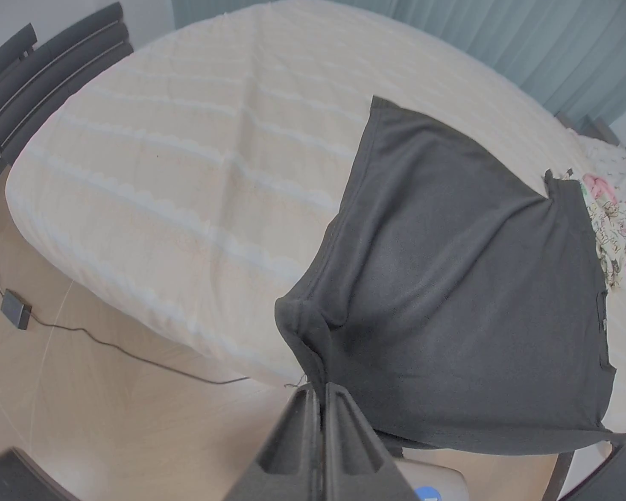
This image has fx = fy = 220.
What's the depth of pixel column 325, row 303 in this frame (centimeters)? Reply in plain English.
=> In camera coordinates, pixel column 325, row 303 has a depth of 15.1 cm.
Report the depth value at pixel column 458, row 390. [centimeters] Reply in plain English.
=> The distance from the camera to pixel column 458, row 390 is 14.4 cm.
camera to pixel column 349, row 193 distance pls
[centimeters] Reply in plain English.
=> Along the camera's viewing axis, pixel column 349, row 193 is 21.3 cm out.
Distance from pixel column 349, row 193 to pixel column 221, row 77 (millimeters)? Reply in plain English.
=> The distance separating pixel column 221, row 77 and pixel column 349, row 193 is roughly 283 mm.
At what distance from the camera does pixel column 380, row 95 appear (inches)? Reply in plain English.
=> From the lens, pixel column 380, row 95 is about 12.4 in away.
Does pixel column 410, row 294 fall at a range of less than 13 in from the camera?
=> yep
